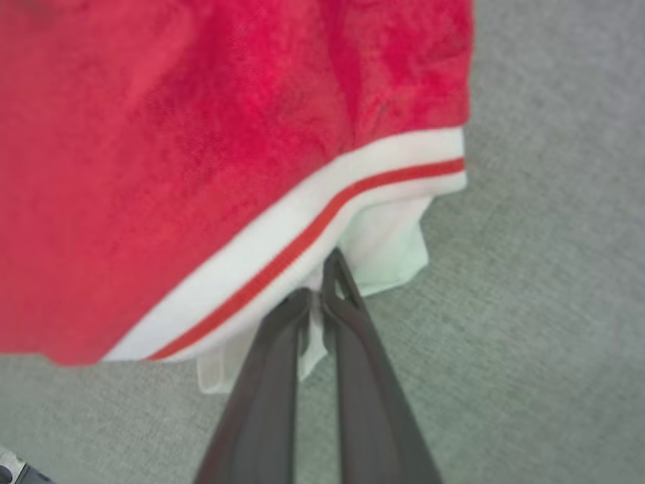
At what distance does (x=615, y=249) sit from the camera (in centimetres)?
11.7

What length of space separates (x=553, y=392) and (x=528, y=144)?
89mm

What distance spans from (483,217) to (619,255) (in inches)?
2.11

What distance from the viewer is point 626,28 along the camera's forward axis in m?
0.111

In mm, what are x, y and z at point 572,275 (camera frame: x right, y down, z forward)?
(89, 12, 117)

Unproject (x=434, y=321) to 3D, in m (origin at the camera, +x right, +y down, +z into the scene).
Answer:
(0.038, 0.027, 0.113)

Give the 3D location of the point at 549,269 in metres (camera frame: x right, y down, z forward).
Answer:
(0.080, 0.010, 0.116)

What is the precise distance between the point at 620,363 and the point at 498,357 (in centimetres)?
4.8

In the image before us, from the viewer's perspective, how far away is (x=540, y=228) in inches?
4.52

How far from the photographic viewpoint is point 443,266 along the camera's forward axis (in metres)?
0.114

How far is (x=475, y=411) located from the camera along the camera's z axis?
11.3cm

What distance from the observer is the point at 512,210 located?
0.373ft

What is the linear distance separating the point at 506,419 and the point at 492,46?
128 mm

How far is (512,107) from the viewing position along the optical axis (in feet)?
0.361

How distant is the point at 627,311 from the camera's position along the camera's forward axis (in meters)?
0.119

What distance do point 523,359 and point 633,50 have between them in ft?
0.384

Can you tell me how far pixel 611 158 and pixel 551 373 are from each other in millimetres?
80

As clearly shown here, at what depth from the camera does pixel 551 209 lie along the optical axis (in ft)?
0.376
